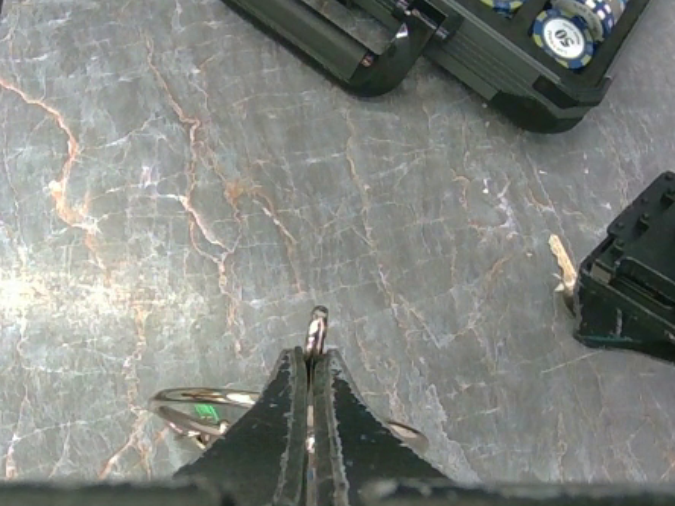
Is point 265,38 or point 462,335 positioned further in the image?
point 265,38

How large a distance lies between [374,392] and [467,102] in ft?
0.643

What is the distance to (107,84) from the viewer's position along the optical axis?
0.365 m

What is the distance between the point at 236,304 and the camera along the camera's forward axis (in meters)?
0.339

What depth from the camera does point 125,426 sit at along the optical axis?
304 millimetres

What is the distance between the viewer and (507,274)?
1.262 feet

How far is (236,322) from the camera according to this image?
0.335m

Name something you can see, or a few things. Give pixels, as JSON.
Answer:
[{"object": "keyring", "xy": [167, 397]}]

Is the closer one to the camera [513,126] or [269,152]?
[269,152]

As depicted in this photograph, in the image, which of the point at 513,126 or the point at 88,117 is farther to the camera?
the point at 513,126

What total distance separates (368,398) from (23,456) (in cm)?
16.7

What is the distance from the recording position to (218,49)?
39.0 centimetres

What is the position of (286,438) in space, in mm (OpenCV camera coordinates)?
(-7, 26, 91)

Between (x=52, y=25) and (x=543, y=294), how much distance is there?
319 mm

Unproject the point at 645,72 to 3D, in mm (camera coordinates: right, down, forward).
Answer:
(215, -126, 470)

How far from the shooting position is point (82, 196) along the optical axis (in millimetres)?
339

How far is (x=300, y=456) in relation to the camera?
0.087m

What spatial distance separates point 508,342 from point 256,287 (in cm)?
14.4
